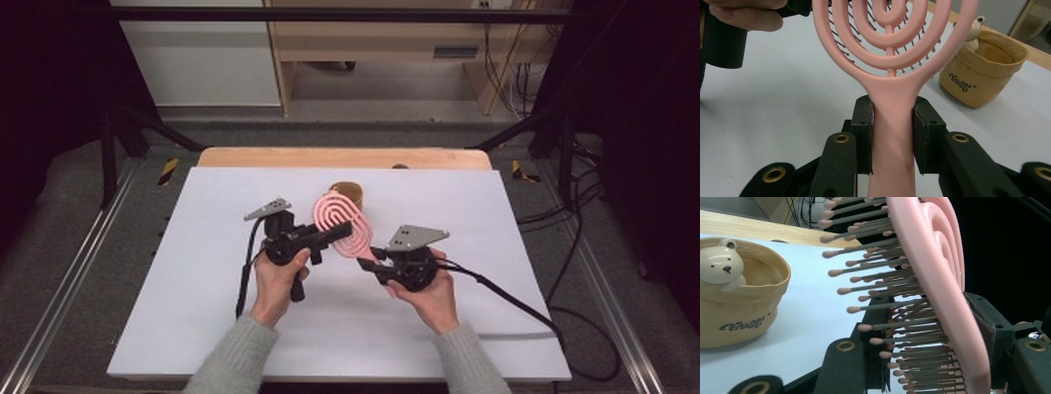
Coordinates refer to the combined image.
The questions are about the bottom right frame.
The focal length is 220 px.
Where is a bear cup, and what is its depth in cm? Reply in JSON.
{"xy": [734, 298], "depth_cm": 17.2}
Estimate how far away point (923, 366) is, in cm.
8.3
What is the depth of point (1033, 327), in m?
0.184
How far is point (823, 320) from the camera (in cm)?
30.2
